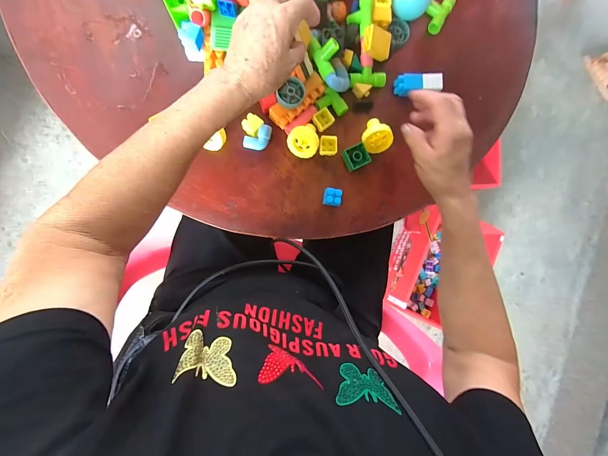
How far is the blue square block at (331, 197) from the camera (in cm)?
39.5
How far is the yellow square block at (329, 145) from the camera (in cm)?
39.6
